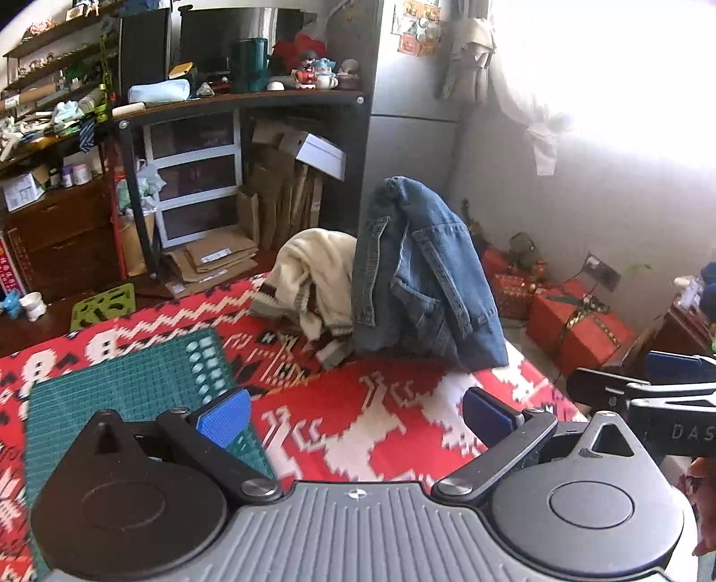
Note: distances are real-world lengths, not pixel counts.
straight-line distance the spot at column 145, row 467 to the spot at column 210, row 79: 159.9 centimeters
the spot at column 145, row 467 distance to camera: 5.8 centimeters
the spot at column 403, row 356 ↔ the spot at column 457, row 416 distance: 9.7 centimeters
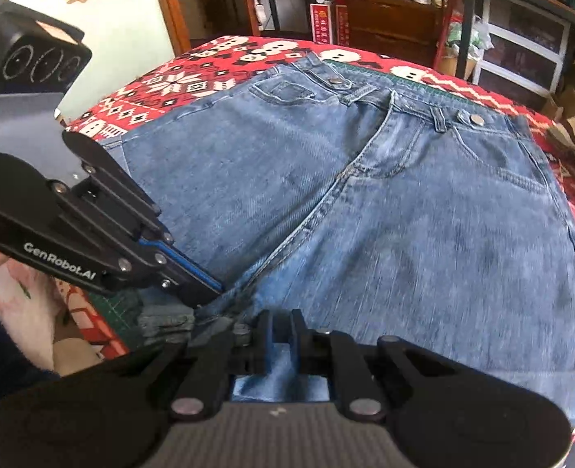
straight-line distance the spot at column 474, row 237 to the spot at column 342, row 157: 12.8 centimeters
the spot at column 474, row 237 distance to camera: 18.9 centimeters
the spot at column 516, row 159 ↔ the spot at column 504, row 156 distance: 1.7 centimeters
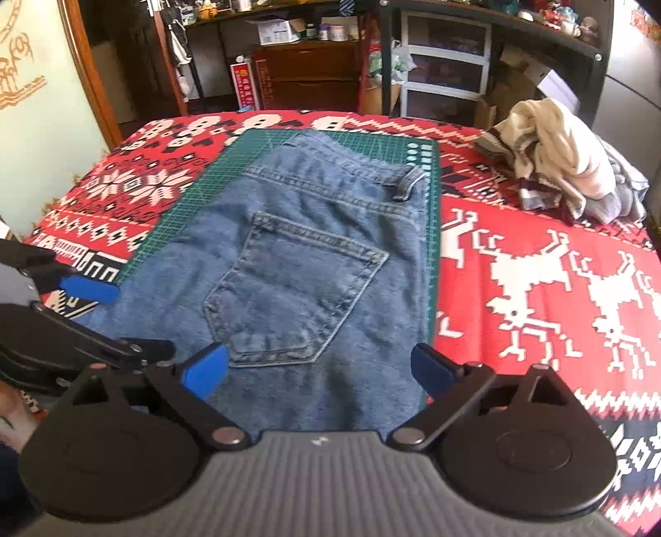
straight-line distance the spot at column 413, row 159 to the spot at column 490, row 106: 117.8 centimeters
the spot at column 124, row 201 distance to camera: 36.9 centimeters
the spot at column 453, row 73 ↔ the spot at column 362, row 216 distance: 149.4 centimeters
